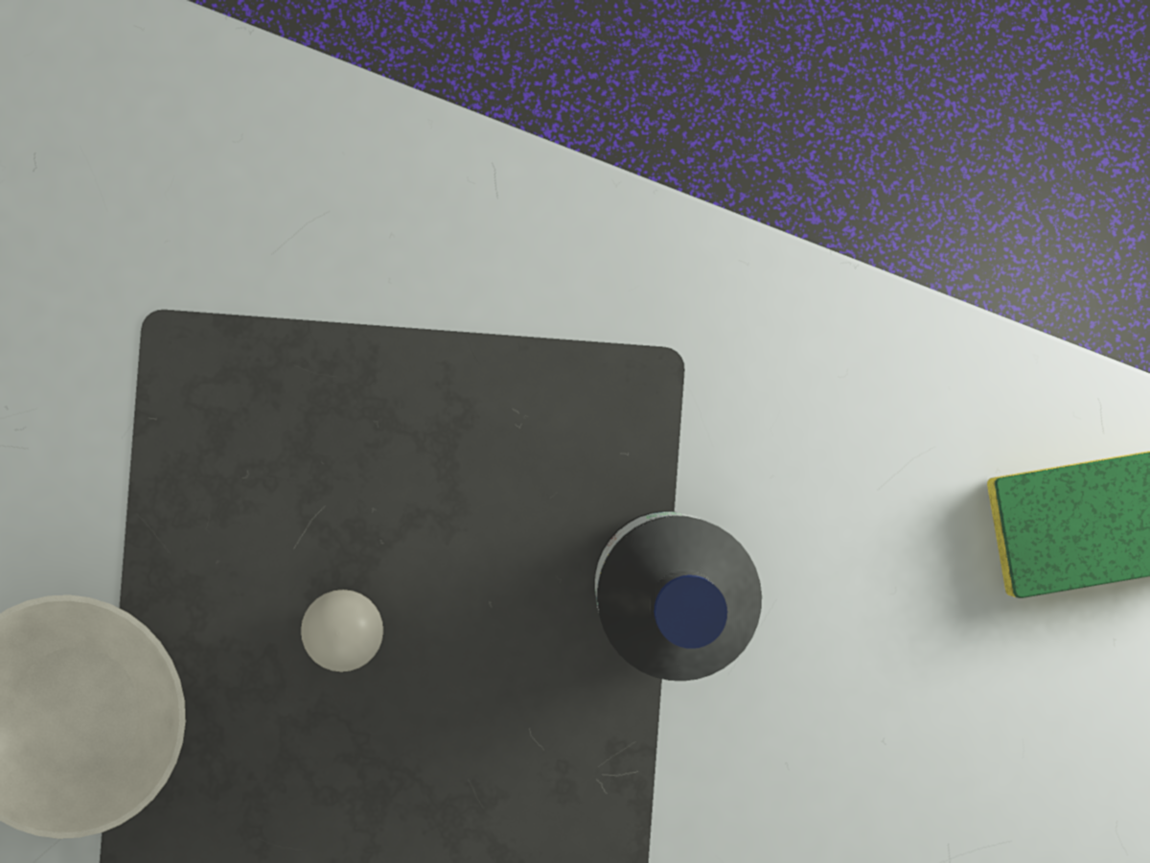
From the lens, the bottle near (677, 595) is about 1.04 m away.
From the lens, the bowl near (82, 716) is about 1.33 m away.
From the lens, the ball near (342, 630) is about 1.30 m away.
